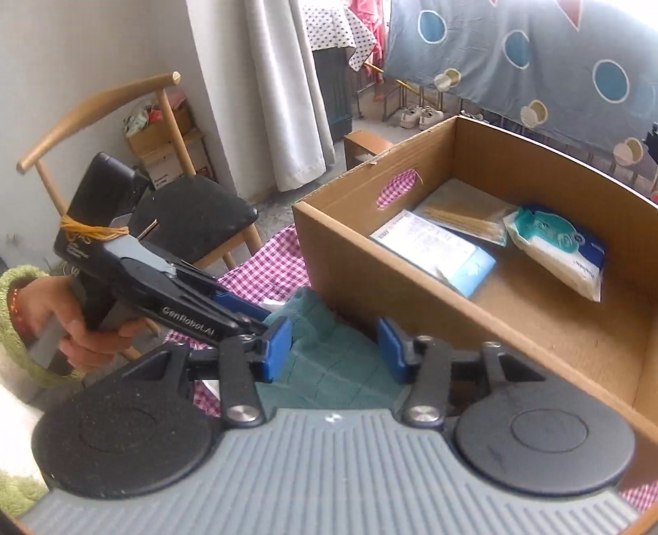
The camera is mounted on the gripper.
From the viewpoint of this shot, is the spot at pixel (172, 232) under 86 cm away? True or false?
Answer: true
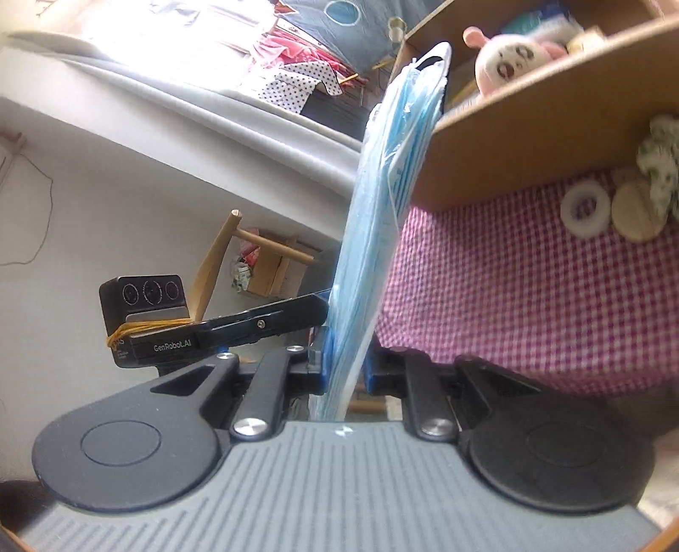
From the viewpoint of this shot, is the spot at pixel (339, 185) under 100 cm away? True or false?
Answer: false
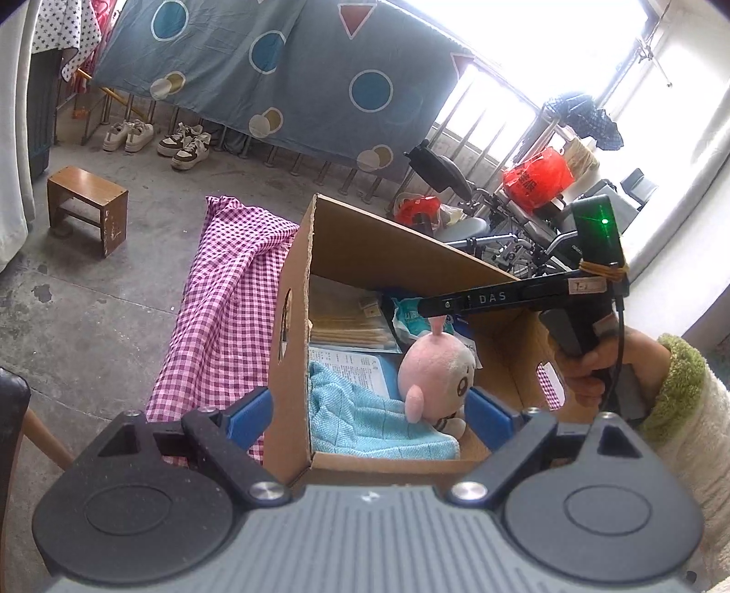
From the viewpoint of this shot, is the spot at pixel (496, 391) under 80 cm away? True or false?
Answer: true
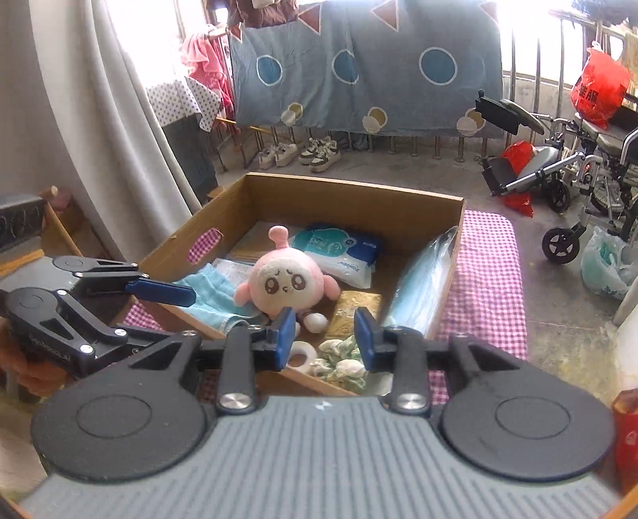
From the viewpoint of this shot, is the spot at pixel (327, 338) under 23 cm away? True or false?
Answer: false
